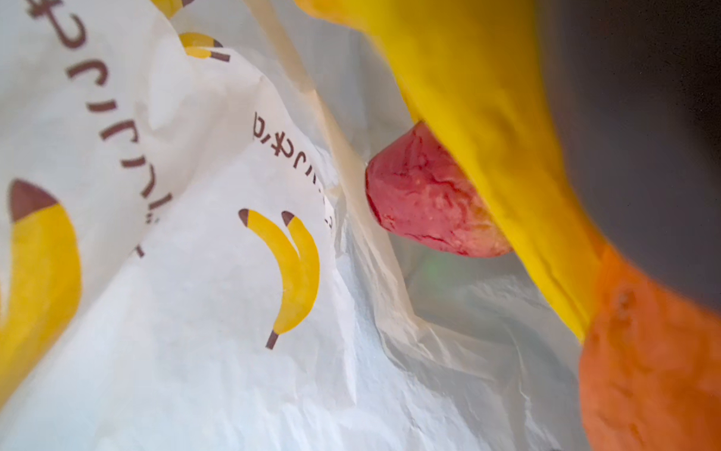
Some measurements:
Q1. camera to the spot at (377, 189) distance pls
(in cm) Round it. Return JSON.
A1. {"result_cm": 15}

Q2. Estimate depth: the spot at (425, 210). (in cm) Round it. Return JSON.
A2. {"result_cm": 14}

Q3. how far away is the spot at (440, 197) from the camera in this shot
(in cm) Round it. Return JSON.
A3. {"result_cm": 13}

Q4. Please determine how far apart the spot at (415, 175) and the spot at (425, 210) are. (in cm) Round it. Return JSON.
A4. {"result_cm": 1}

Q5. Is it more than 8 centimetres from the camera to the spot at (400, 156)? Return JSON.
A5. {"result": true}

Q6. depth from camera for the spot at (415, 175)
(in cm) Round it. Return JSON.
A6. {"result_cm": 13}

